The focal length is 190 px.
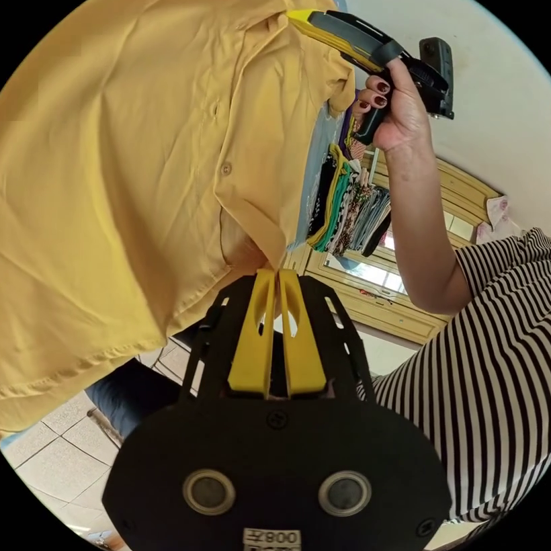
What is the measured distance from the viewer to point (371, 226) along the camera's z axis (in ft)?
2.80

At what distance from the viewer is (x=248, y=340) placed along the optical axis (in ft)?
0.25

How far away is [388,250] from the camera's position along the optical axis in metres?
1.48

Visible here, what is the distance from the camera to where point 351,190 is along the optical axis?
0.58 meters

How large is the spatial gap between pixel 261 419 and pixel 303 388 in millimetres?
20

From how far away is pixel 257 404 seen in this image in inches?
1.97

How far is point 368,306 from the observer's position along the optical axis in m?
1.69

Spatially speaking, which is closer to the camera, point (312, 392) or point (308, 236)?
point (312, 392)

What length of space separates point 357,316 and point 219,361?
6.336 ft

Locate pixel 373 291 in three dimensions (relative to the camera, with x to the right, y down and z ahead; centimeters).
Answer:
(92.2, 15.3, 163.6)

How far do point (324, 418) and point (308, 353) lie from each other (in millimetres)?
29

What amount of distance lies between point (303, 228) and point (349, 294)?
1.37 m

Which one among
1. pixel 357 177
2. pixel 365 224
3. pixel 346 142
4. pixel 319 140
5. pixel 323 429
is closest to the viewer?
pixel 323 429

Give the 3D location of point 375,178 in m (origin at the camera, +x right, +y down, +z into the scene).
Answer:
(0.816, -0.796, 1.301)

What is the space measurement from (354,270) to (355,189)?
121.4 cm

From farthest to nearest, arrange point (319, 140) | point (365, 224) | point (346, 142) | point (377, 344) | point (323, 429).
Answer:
point (377, 344) → point (365, 224) → point (346, 142) → point (319, 140) → point (323, 429)

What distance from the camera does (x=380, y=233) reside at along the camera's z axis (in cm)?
85.9

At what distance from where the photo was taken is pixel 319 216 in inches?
25.34

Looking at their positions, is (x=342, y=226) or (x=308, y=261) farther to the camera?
(x=308, y=261)

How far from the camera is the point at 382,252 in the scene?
1.51 m

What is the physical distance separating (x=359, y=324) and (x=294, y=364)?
1.97m

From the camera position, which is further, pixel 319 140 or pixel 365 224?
pixel 365 224

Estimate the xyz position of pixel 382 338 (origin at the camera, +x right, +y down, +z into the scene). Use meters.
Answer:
(1.054, 0.619, 1.632)
